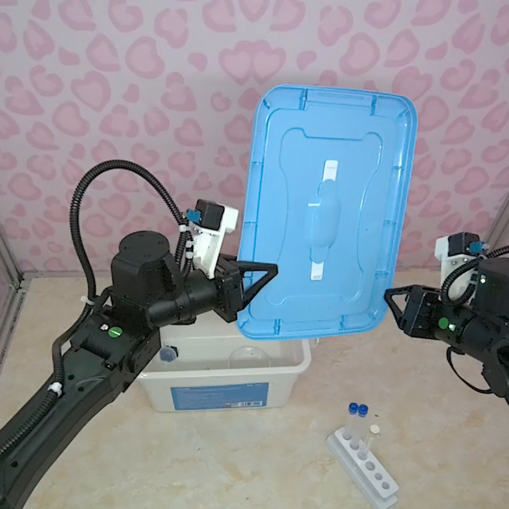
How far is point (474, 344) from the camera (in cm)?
58.4
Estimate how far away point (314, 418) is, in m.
0.978
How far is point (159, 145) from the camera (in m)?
1.005
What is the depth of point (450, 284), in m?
0.606
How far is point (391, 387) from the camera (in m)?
1.021
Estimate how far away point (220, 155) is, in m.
1.028
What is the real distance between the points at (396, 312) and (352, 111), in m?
0.282
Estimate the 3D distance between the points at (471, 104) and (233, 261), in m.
0.659
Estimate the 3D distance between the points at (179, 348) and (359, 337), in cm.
40.8
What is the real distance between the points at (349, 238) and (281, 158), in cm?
16.0
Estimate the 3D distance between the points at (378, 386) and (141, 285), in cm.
66.6
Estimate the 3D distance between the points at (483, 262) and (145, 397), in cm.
61.8
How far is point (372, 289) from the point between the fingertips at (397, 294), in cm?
4.2
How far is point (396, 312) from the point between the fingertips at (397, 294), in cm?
5.6
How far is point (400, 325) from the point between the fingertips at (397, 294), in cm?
8.4
